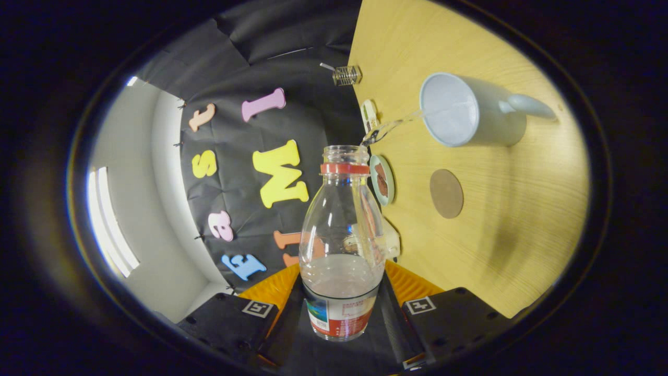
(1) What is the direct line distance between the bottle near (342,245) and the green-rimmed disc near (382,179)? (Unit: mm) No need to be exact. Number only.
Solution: 521
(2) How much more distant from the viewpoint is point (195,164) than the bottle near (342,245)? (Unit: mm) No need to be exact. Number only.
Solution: 832
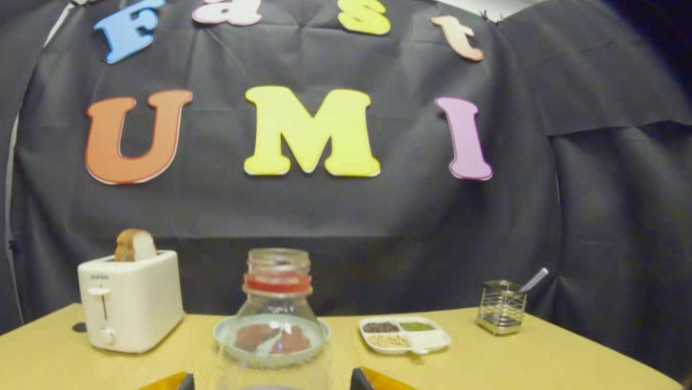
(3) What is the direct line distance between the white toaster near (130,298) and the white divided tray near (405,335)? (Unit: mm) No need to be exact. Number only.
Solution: 466
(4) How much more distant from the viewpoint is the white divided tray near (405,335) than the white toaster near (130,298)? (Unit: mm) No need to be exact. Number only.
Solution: 153
